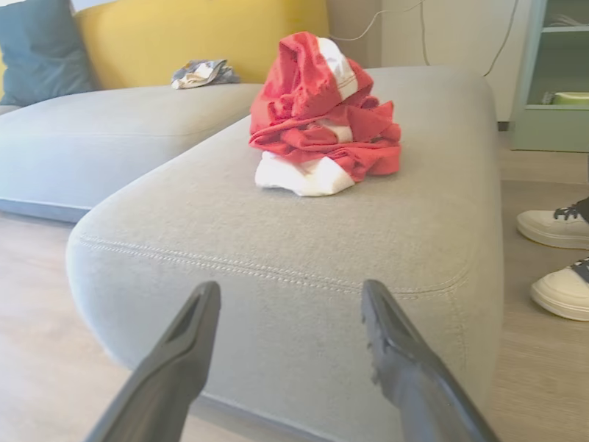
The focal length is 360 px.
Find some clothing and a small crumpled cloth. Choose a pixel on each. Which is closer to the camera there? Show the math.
Clothing: at (322, 118), depth ≈ 42.0 cm
Small crumpled cloth: at (200, 73), depth ≈ 111.7 cm
Compare the depths: 42.0 < 111.7
Closer to the camera: clothing
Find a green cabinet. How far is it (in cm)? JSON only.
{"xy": [568, 68], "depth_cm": 136.5}
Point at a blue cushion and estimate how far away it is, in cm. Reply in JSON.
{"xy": [42, 50], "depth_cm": 136.2}
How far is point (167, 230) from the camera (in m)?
0.429
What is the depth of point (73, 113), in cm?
108.8
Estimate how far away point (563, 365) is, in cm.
62.5
